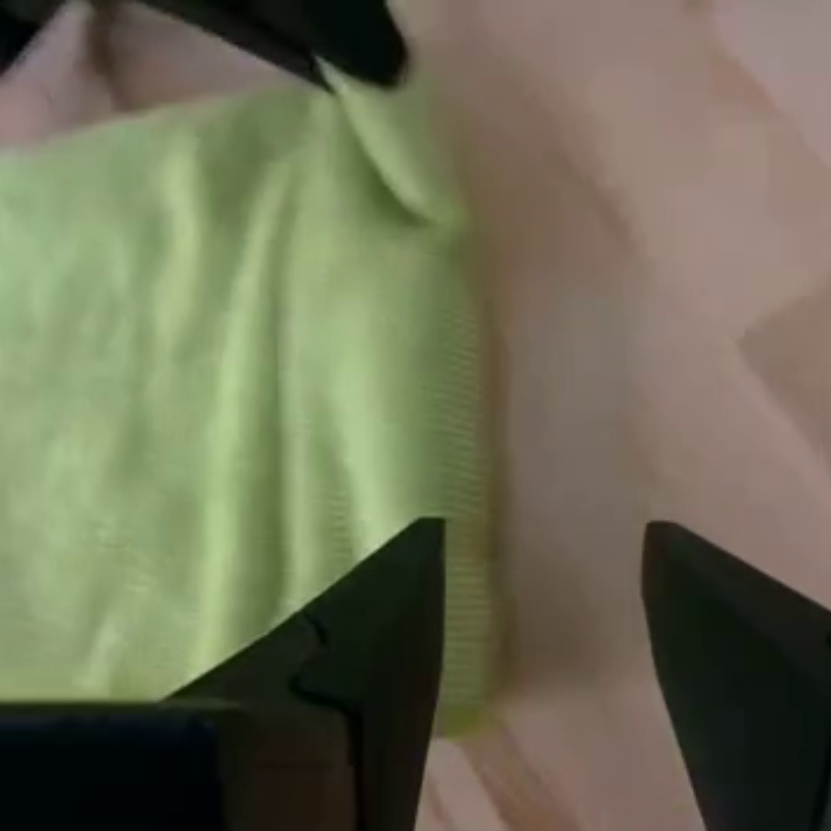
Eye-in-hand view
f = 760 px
How much up-down offset separates the green microfiber towel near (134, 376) from the TCP's approach line in the tool frame? Tell me briefly. Answer: About 0.2 cm up.
How far ahead along the tool axis is the green microfiber towel from the TCP? Tell me briefly. Answer: Something like 8.8 cm.
so is the green microfiber towel left of the tool tip or what
Reply YES or NO. Answer: YES
